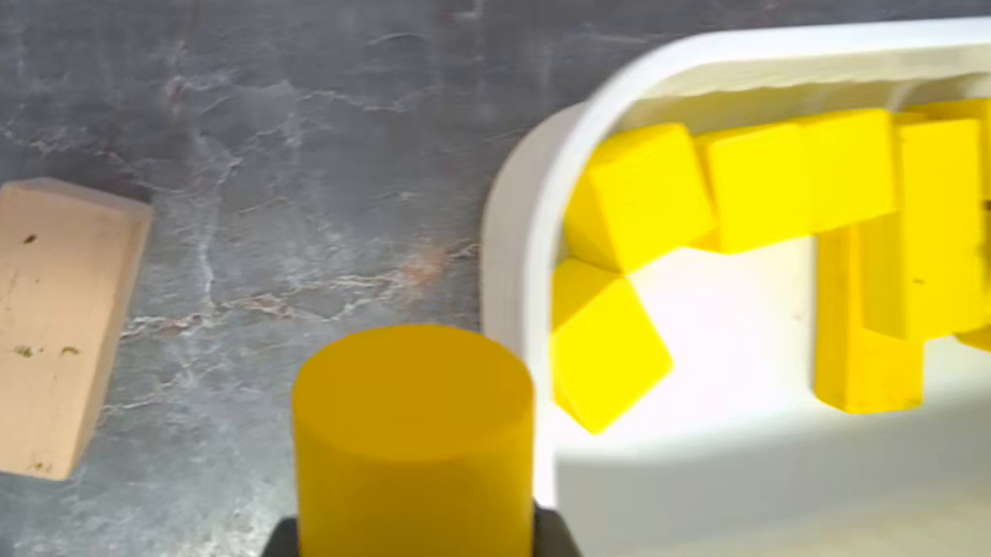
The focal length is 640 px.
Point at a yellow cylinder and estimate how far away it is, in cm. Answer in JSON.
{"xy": [414, 420], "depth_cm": 6.8}
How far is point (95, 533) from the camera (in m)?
0.176
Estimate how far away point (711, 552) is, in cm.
21.7
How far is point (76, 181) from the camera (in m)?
0.171
